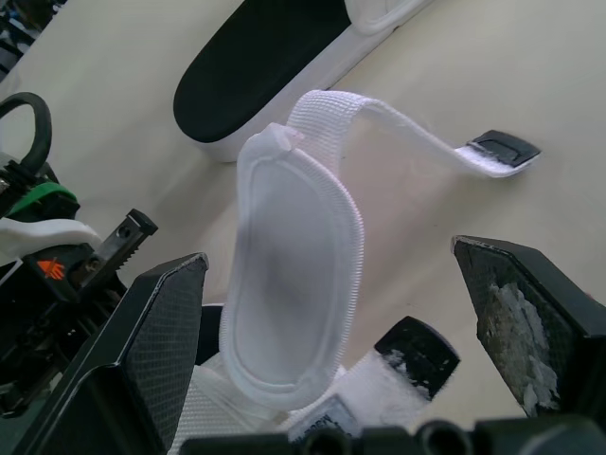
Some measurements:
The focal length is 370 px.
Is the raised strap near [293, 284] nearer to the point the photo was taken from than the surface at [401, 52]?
yes

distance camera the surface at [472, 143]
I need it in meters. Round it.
0.15 meters

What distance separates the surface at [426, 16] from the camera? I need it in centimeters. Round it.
18 centimeters

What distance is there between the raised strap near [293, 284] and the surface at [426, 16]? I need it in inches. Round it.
6 inches

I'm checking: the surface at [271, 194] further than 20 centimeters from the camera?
no

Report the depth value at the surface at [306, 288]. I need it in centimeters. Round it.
11 centimeters

